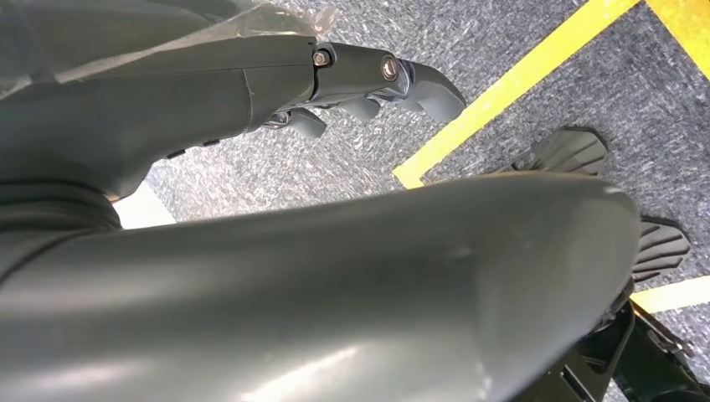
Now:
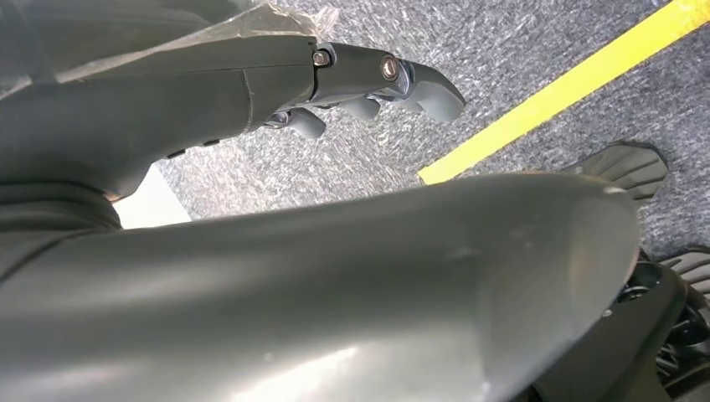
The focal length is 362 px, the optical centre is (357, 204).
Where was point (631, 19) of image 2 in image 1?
[558, 18]
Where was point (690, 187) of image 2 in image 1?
[628, 163]
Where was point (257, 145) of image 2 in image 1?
[244, 159]
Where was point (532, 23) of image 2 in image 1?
[475, 27]
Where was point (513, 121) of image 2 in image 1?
[470, 116]
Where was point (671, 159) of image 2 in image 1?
[609, 139]
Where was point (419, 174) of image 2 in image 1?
[394, 173]
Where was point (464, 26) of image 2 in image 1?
[418, 34]
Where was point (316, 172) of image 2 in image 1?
[301, 180]
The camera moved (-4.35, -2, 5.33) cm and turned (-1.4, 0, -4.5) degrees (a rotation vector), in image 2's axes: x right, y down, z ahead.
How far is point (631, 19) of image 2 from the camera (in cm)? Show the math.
Same point in image 1: (558, 18)
Lens distortion: small
Without the rotation = (558, 18) rotated by (1.4, 0, 4.5) degrees = (575, 23)
Parallax in x = 575 - 631 = -56 px
Pixels from centre = 575 - 357 = 218 px
Depth = (focal length · move right - pixels from centre · move ahead) / parallax = (362 · (-4.35) - 218 · 5.33) / (-56) = (-1574.7 - 1161.94) / (-56) = -2736.64 / (-56) = 48.9 cm
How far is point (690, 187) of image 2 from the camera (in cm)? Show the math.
Same point in image 1: (628, 163)
Lens distortion: small
Without the rotation = (628, 163) rotated by (1.4, 0, 4.5) degrees = (631, 175)
Parallax in x = 631 - 690 = -59 px
Pixels from centre = 631 - 357 = 274 px
Depth = (focal length · move right - pixels from centre · move ahead) / parallax = (362 · (-4.35) - 274 · 5.33) / (-59) = (-1574.7 - 1460.42) / (-59) = -3035.12 / (-59) = 51.4 cm
